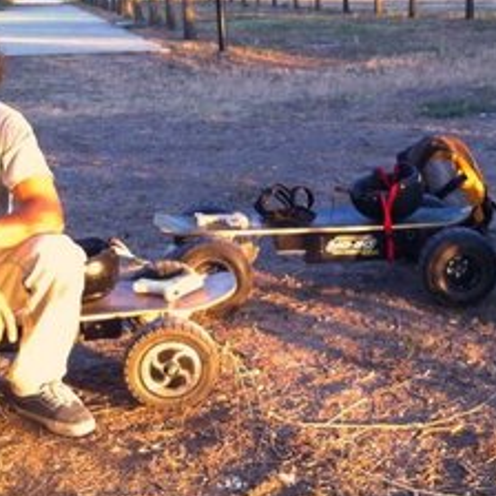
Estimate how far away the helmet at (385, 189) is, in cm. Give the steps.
Opposite edges: (348, 192), (424, 192)
True span ≈ 36.7 cm
Span in the image = 424 - 348 = 76 px
Focal length ≈ 1020 px
Distance from the camera = focal length × true span / span in the image = 1020 × 36.7 / 76 = 492.6 cm
